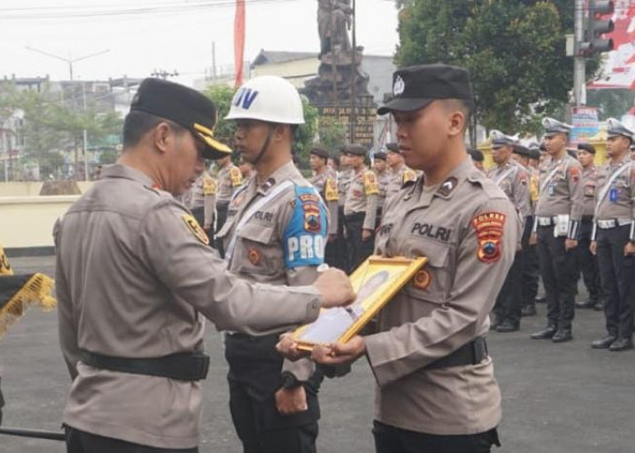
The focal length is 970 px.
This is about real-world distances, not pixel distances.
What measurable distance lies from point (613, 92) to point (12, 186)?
42402 millimetres

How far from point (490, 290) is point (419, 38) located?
20765mm

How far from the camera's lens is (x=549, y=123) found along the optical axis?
973 cm

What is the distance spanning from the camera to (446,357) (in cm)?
282

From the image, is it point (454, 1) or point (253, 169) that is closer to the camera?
point (253, 169)

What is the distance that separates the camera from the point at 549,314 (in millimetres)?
9297

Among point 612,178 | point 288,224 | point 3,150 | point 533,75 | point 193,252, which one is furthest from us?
point 3,150

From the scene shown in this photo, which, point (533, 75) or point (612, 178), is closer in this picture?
point (612, 178)

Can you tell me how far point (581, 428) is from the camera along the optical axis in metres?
5.93

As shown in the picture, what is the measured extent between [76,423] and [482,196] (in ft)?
4.30

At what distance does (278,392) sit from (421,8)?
20.3m

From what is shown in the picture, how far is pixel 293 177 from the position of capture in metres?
3.70

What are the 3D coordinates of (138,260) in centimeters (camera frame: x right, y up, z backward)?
(-47, -9, -254)

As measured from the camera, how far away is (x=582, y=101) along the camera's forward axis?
1650 centimetres

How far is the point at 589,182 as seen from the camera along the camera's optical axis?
11070 millimetres

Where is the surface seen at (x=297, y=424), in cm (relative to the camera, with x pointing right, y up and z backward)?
(-7, -71, -348)

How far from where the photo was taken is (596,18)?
14820 millimetres

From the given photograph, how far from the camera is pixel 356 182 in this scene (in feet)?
46.4

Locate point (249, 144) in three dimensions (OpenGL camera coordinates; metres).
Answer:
(-0.26, 0.31, -3.70)

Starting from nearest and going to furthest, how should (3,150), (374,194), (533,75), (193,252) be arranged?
(193,252)
(374,194)
(533,75)
(3,150)

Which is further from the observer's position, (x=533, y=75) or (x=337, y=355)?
(x=533, y=75)

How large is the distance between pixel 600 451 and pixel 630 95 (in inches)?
2293

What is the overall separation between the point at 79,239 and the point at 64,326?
400 mm
